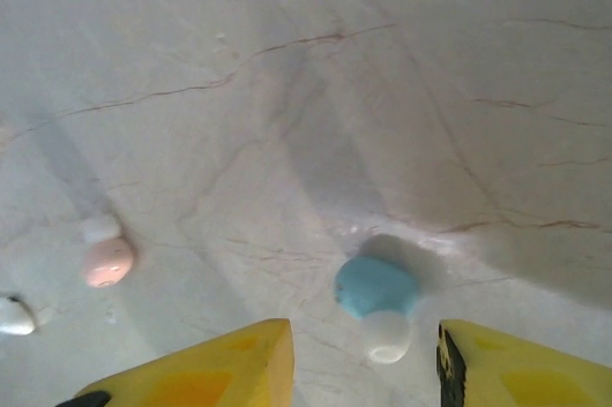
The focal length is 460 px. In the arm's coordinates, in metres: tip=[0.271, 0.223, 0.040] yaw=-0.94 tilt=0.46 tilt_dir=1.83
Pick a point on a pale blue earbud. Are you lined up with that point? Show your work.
Pale blue earbud: pixel (378, 288)
Going straight down, the gripper lands at: (405, 283)
Offset right in the picture ≈ -0.006 m
Offset up in the picture ≈ -0.002 m
Picture right, in the arm's axes = (cos(yaw), sin(yaw)) = (cos(-0.94), sin(-0.94)) = (0.590, -0.808)
Picture up, in the arm's axes = (-sin(yaw), cos(yaw)) = (0.808, 0.590)
Move = offset right × picture right + offset up × picture up = -0.006 × (0.590, -0.808) + (-0.002) × (0.808, 0.590) = (-0.005, 0.004) m
New position = tip + move = (0.271, 0.223) + (-0.005, 0.004) = (0.266, 0.227) m
Distance to move = √((-0.005)² + 0.004²) = 0.006 m
Lined up (within 0.02 m)? 0.006 < 0.02, so yes
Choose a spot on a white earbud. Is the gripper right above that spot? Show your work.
White earbud: pixel (10, 315)
Going straight down, the gripper lands at: (405, 283)
Offset right in the picture ≈ -0.198 m
Offset up in the picture ≈ -0.066 m
Picture right, in the arm's axes = (cos(yaw), sin(yaw)) = (cos(-0.94), sin(-0.94)) = (0.590, -0.808)
Picture up, in the arm's axes = (-sin(yaw), cos(yaw)) = (0.808, 0.590)
Move = offset right × picture right + offset up × picture up = -0.198 × (0.590, -0.808) + (-0.066) × (0.808, 0.590) = (-0.170, 0.121) m
New position = tip + move = (0.271, 0.223) + (-0.170, 0.121) = (0.101, 0.344) m
Distance to move = √((-0.170)² + 0.121²) = 0.209 m
Lined up (within 0.02 m)? 0.209 ≥ 0.02, so no
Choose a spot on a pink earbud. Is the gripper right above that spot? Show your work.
Pink earbud: pixel (106, 261)
Going straight down, the gripper lands at: (405, 283)
Offset right in the picture ≈ -0.109 m
Offset up in the picture ≈ -0.015 m (as if seen from straight overhead; perspective puts the point's pixel above the landing spot)
Picture right, in the arm's axes = (cos(yaw), sin(yaw)) = (cos(-0.94), sin(-0.94)) = (0.590, -0.808)
Picture up, in the arm's axes = (-sin(yaw), cos(yaw)) = (0.808, 0.590)
Move = offset right × picture right + offset up × picture up = -0.109 × (0.590, -0.808) + (-0.015) × (0.808, 0.590) = (-0.076, 0.079) m
New position = tip + move = (0.271, 0.223) + (-0.076, 0.079) = (0.195, 0.302) m
Distance to move = √((-0.076)² + 0.079²) = 0.110 m
Lined up (within 0.02 m)? 0.110 ≥ 0.02, so no
